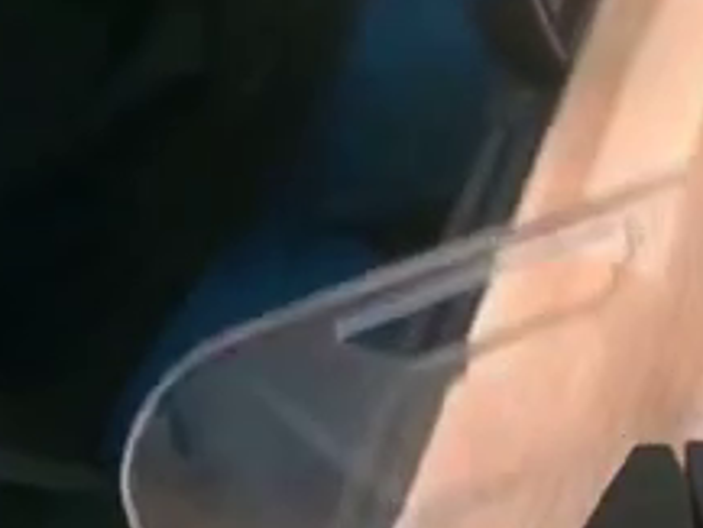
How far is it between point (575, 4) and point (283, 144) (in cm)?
33.0

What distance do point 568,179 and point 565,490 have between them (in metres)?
0.113

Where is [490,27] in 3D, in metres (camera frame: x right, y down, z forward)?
(0.048, -0.081, 0.360)

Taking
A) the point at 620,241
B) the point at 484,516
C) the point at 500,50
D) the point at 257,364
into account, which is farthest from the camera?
the point at 500,50

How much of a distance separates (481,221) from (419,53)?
0.342 metres

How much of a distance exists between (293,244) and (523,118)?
0.297 meters

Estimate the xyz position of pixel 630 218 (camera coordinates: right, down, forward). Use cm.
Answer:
(9.4, -1.6, 34.5)

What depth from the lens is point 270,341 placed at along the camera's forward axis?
24.9 cm

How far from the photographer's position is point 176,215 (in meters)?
0.664

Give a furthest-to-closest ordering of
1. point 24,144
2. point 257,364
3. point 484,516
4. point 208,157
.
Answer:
1. point 208,157
2. point 24,144
3. point 484,516
4. point 257,364

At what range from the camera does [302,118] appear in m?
0.688

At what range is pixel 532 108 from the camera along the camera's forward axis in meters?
0.381

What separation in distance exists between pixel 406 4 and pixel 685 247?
1.382 ft

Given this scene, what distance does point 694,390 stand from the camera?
0.308m

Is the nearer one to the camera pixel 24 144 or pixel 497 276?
pixel 497 276

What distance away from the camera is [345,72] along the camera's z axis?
0.702 meters

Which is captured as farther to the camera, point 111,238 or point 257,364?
point 111,238

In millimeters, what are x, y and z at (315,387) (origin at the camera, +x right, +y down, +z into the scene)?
(-8, 31, 271)

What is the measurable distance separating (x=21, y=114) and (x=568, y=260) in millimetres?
391

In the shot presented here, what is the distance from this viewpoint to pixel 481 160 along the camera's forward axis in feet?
1.249

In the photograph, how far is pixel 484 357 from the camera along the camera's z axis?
1.127ft

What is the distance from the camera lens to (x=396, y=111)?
0.675 metres

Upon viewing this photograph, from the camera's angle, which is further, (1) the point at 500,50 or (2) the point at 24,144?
(2) the point at 24,144
